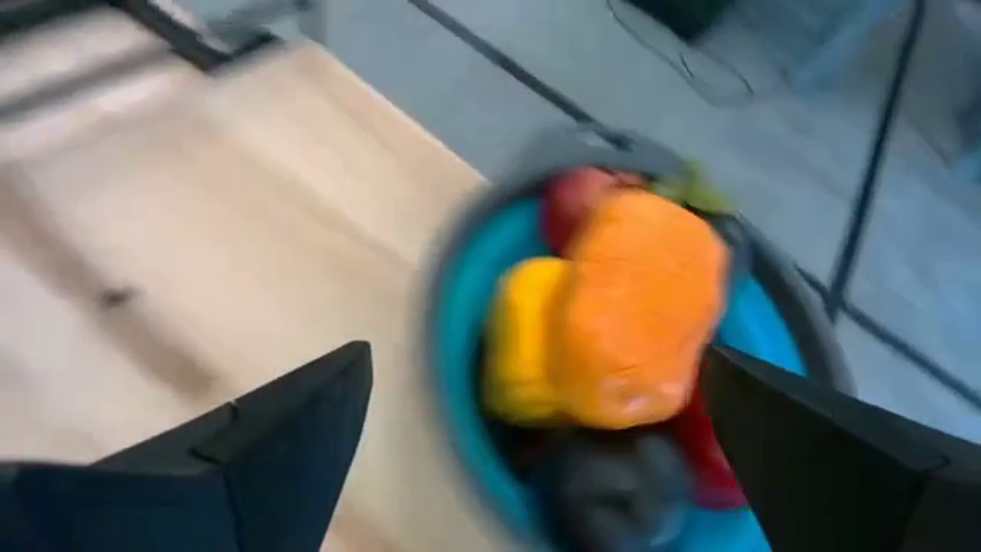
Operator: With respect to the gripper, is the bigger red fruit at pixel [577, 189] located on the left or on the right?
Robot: For the bigger red fruit at pixel [577, 189], it's right.
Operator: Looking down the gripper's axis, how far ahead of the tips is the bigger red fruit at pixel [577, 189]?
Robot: The bigger red fruit at pixel [577, 189]: 13.4 centimetres.
